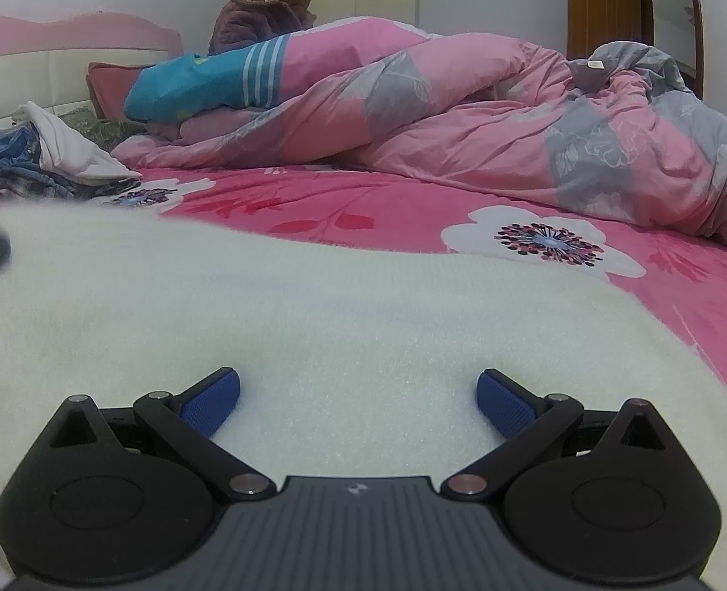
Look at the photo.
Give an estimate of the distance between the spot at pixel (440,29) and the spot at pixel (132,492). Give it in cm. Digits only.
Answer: 256.4
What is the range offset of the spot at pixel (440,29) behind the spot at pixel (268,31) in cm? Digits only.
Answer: 100.5
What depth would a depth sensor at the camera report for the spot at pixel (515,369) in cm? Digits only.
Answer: 13.8
